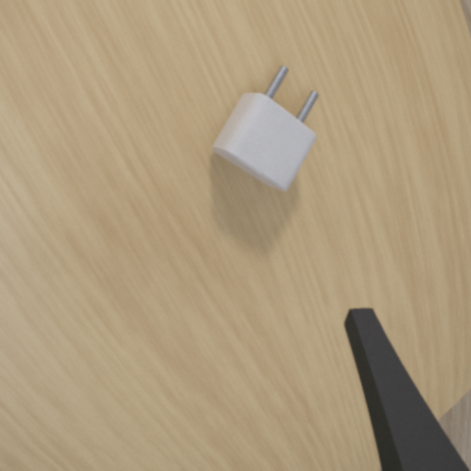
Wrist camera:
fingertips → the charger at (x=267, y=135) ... 9.2cm.
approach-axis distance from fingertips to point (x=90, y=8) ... 10.2cm.
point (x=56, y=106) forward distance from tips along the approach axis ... 8.3cm.
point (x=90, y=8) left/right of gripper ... Left.
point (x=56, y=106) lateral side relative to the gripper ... Left.
